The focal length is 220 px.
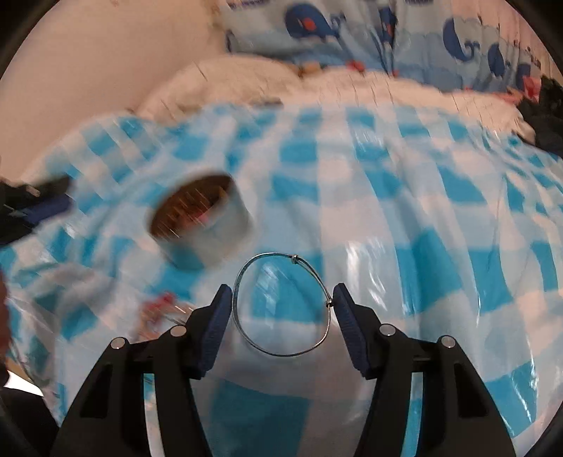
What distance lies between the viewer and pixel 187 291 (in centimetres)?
17.1

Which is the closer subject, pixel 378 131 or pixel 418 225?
pixel 418 225

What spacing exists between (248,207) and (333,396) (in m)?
0.189

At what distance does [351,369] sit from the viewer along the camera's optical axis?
0.104 m

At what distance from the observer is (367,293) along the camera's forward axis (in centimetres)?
13.3

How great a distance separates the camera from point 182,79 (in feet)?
1.958

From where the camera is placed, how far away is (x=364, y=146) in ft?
0.945

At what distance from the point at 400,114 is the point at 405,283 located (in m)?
0.386

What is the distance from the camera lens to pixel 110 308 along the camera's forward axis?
161mm

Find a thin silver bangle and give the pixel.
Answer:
(282, 353)

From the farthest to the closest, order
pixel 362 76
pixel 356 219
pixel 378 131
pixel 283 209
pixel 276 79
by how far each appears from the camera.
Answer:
1. pixel 276 79
2. pixel 362 76
3. pixel 378 131
4. pixel 283 209
5. pixel 356 219

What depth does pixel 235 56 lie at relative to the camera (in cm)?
74.0

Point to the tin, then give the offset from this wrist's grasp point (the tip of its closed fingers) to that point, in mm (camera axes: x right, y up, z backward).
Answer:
[207, 236], offset (-61, 36, -38)

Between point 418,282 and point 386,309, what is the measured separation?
30 millimetres

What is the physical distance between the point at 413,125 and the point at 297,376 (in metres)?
0.437

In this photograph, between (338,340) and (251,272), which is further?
(251,272)

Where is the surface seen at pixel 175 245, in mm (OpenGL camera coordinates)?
(-88, -8, -162)

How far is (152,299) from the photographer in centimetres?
16.7

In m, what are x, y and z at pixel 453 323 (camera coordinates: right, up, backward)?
(0.097, -0.050, -0.087)
